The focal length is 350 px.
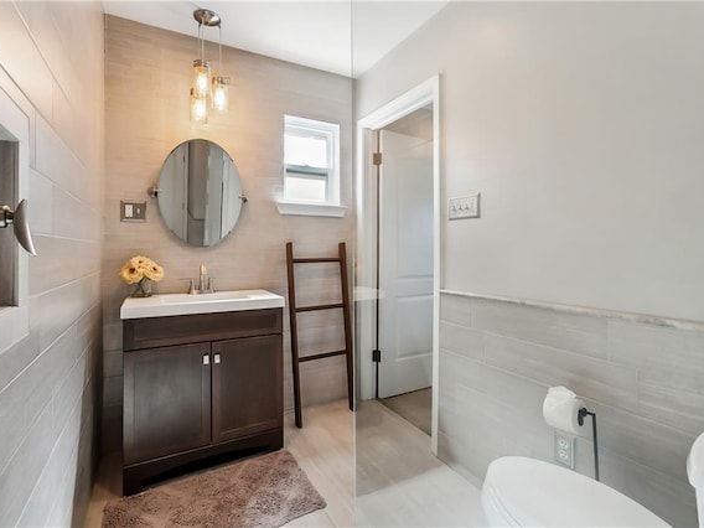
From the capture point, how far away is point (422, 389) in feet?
6.85

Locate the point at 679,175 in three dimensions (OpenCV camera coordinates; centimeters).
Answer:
(96, -26, 101)

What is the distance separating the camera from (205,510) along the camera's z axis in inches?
59.2

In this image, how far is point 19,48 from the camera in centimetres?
68

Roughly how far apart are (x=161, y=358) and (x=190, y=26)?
1.90m

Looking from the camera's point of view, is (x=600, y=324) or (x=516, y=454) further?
(x=516, y=454)

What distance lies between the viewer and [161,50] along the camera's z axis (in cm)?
210

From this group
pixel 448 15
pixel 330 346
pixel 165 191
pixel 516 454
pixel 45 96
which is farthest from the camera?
pixel 330 346

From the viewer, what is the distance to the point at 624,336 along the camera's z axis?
113 cm

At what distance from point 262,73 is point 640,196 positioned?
2.27m

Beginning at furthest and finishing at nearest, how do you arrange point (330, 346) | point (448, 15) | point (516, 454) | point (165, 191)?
point (330, 346) → point (165, 191) → point (448, 15) → point (516, 454)

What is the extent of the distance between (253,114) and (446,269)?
1.64 m

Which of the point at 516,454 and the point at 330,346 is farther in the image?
the point at 330,346

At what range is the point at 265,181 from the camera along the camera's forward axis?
7.88ft

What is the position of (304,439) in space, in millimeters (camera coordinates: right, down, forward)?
(-284, 1046, 2097)

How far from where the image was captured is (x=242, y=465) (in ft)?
5.98

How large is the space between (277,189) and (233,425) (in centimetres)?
149

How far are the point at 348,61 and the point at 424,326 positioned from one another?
191cm

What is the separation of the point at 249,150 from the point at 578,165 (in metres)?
1.90

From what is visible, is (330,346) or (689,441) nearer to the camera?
(689,441)

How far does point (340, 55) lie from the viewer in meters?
2.40

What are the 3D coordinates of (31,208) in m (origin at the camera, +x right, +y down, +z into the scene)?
(-0.69, -0.12, 0.77)

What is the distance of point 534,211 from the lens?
1412mm
